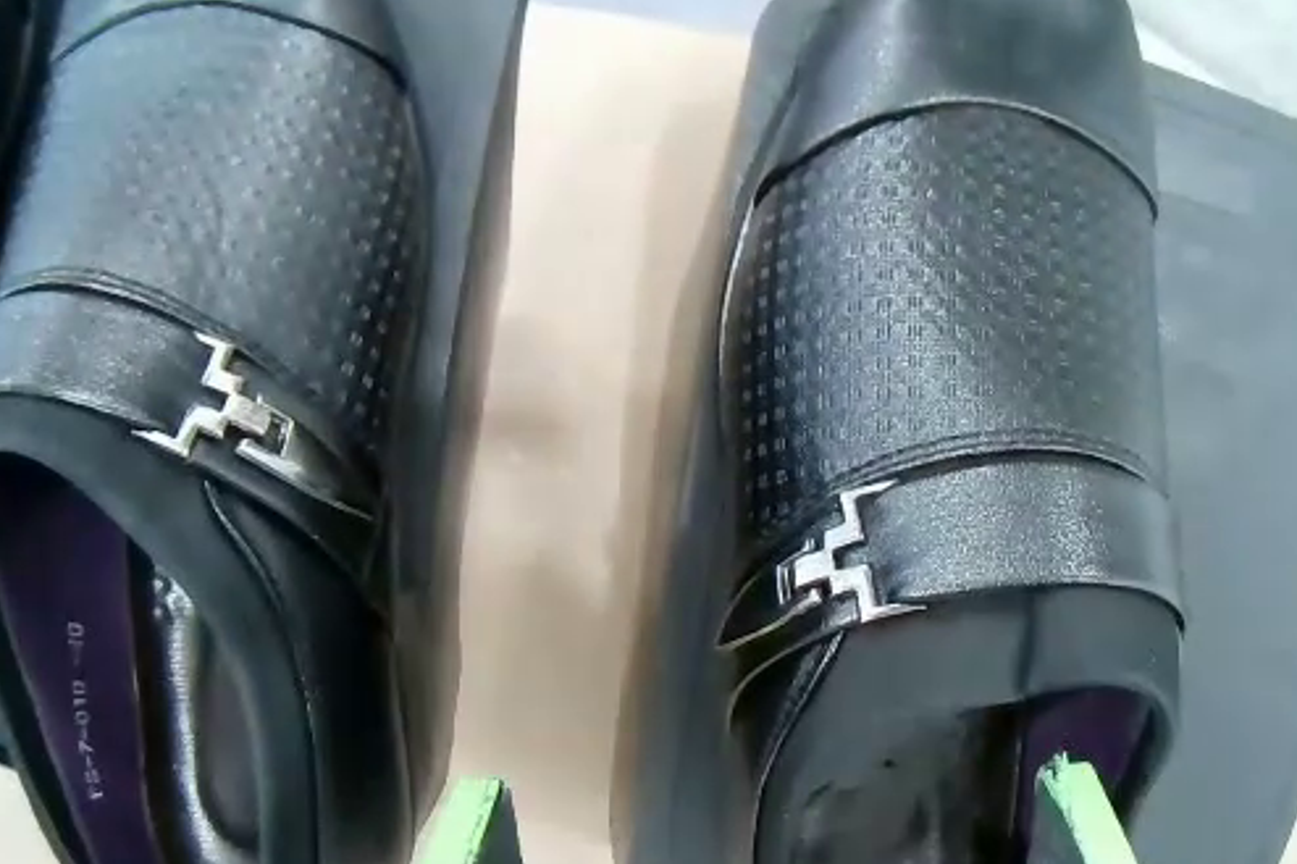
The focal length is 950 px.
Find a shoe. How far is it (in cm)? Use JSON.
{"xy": [951, 615], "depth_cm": 14.5}
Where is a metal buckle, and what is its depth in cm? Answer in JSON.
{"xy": [240, 410], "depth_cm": 14.1}
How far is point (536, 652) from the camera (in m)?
0.304
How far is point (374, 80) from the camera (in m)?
0.175
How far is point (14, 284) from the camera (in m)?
0.131
